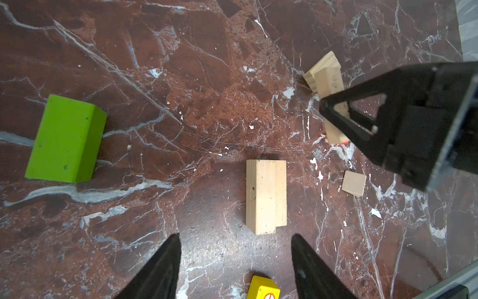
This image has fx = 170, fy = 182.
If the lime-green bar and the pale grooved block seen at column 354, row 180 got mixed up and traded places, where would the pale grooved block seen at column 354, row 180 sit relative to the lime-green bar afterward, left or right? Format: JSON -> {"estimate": "left"}
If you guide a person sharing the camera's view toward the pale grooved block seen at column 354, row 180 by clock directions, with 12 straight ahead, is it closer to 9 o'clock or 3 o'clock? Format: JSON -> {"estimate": "3 o'clock"}
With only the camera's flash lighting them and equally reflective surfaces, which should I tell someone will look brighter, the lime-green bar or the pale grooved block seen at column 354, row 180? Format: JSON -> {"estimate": "the lime-green bar"}
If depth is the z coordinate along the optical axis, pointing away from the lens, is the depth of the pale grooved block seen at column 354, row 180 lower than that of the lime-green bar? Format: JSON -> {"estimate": "no"}
